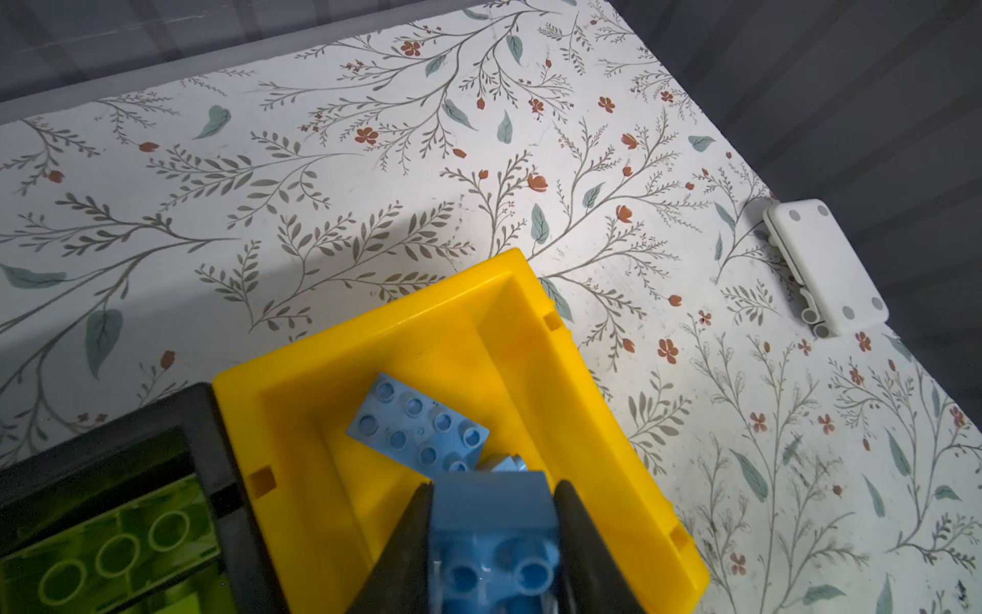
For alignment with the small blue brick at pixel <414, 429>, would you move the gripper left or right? Left.
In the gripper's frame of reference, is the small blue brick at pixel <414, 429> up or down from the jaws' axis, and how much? 3.4 cm down.
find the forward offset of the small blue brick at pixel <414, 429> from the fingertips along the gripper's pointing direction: 5.8 cm.
